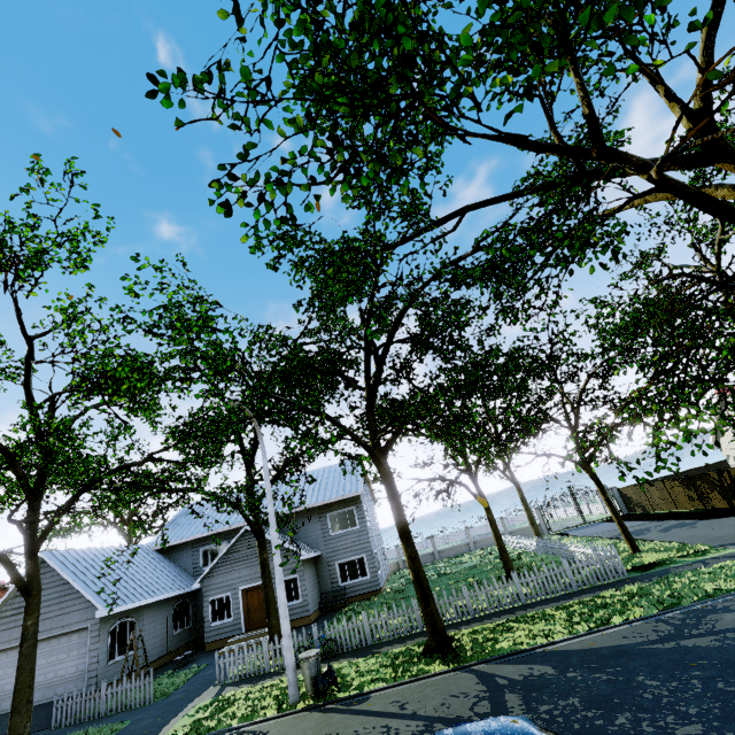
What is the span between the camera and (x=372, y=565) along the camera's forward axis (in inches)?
929

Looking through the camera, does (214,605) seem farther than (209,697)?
Yes

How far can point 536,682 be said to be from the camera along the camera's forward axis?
26.6 feet

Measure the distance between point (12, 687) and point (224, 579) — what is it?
9225 millimetres

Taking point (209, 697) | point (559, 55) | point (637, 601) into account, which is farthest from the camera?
point (209, 697)

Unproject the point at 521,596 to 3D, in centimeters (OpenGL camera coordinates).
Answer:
(584, -867, -1391)

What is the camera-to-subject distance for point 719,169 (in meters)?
16.4

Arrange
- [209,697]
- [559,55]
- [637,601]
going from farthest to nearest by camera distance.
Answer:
[209,697] > [637,601] > [559,55]

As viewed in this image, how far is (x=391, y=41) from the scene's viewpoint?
2.75m

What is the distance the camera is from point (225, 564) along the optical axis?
21.8 m

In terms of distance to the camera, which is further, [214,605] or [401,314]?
[214,605]

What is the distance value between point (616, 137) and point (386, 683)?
1654 centimetres

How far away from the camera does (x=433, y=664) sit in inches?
411

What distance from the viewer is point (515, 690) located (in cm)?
801

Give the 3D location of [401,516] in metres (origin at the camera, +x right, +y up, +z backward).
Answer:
(1.17, -5.15, -12.73)

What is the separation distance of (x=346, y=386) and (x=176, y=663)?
1766cm

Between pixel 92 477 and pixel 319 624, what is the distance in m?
13.4

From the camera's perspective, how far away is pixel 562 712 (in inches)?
267

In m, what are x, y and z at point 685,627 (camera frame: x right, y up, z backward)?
(7.60, -6.23, -8.80)

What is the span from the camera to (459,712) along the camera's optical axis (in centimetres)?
773

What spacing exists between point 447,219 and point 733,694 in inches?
375

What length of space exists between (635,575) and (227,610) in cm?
2026

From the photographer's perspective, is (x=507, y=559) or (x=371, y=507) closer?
(x=507, y=559)
